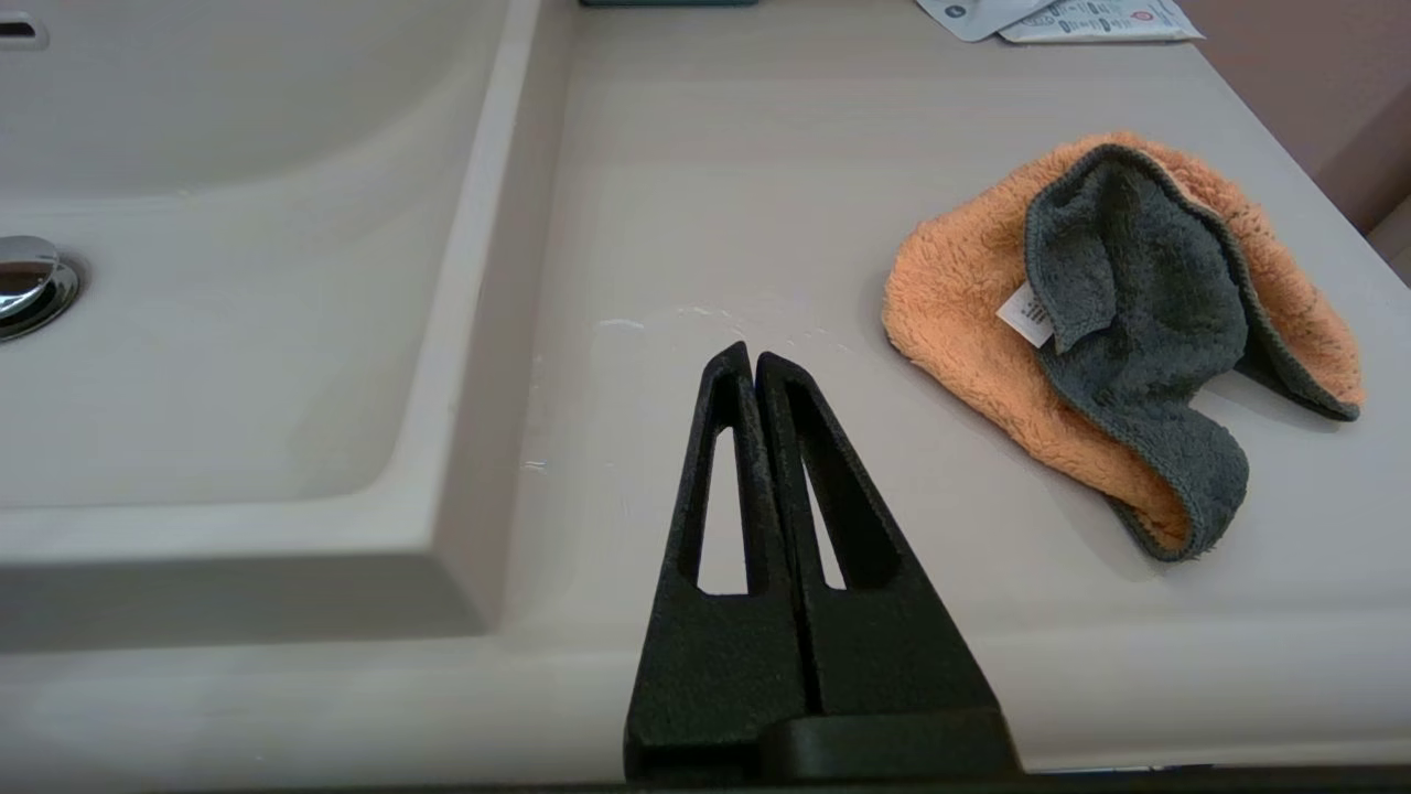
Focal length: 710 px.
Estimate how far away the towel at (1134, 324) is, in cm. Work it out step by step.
Real span ≈ 12.3 cm
Edges: (1030, 452), (1241, 193)
Span in pixels = √((1241 - 1030)² + (452 - 193)²) = 334 px
Depth = focal length · real span / span in pixels = 710 · 12.3 / 334 = 26.1 cm
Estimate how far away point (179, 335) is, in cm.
34.0
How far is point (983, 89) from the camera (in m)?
0.351
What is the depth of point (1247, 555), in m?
0.226
